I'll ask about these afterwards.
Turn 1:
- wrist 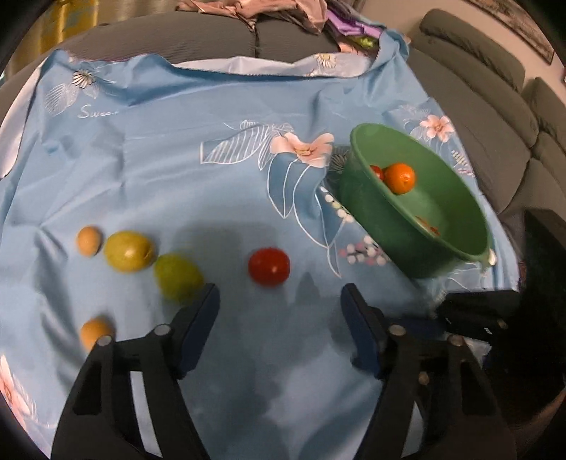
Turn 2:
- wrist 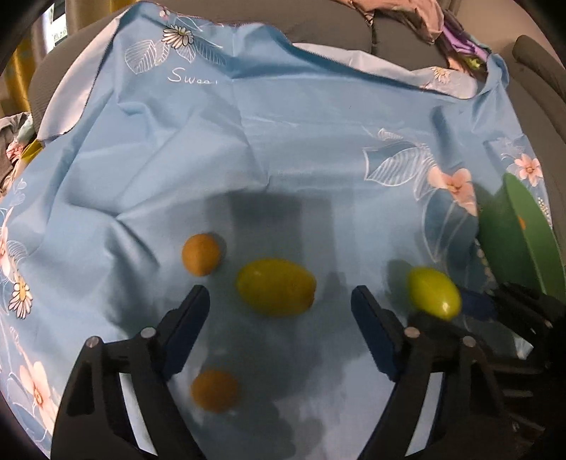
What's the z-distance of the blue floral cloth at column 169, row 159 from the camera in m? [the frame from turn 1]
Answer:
0.183 metres
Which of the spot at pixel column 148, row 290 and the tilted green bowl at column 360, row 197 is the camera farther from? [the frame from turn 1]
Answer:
The tilted green bowl at column 360, row 197
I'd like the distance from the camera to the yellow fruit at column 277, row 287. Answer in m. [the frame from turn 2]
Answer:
0.110 metres
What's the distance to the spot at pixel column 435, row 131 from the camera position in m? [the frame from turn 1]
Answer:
0.483 metres
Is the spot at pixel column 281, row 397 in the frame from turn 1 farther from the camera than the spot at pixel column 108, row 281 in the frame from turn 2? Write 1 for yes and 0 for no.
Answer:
1
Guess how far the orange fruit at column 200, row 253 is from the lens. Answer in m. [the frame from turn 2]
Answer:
0.124 metres
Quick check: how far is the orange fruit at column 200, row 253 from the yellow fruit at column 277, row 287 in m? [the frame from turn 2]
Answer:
0.051 metres
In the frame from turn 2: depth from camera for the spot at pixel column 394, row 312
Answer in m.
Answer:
0.136 metres
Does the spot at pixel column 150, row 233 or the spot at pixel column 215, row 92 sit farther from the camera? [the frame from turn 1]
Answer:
The spot at pixel column 215, row 92
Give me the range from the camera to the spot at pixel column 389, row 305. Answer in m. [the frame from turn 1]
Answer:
0.160 metres
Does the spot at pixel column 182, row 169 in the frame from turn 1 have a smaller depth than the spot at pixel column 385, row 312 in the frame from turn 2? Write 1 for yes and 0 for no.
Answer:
0
